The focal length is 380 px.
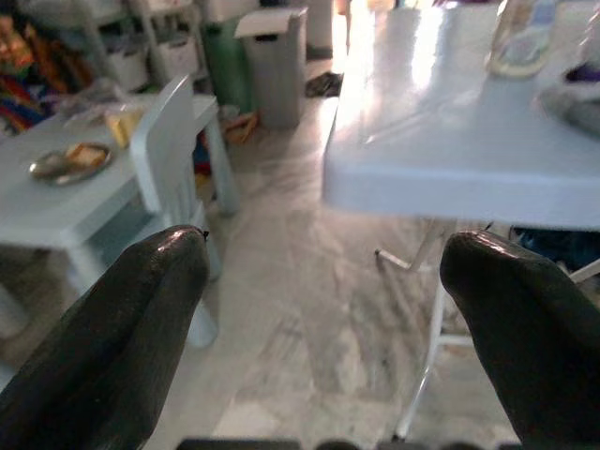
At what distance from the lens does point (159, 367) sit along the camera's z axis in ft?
0.235

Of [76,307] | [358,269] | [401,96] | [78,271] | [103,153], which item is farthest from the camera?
[358,269]

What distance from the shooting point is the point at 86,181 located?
2.670 ft

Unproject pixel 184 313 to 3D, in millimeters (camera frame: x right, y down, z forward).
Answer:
(-26, 19, 83)

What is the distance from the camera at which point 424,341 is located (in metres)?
0.943

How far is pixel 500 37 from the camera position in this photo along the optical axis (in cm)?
40.1

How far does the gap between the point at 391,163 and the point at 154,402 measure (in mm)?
242

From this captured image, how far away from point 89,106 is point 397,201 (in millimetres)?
1098

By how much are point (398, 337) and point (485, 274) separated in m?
0.936

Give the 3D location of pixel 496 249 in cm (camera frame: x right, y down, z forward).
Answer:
(4.2, 0.6, 8.2)

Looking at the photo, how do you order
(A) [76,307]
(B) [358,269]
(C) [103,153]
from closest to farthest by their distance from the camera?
(A) [76,307], (C) [103,153], (B) [358,269]

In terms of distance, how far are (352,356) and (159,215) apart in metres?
0.555

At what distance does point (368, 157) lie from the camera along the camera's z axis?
0.287 meters

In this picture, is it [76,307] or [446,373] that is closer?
[76,307]

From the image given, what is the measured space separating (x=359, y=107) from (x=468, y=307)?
0.309 m

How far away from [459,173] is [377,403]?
2.386ft

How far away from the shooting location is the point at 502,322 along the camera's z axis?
0.077 m

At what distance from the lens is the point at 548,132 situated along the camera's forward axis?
31.3 centimetres

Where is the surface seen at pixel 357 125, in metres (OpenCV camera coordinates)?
(0.049, -0.087, 0.337)

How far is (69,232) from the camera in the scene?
68.4 cm

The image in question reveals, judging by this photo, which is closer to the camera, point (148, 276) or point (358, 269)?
point (148, 276)

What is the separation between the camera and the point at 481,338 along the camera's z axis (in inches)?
3.38
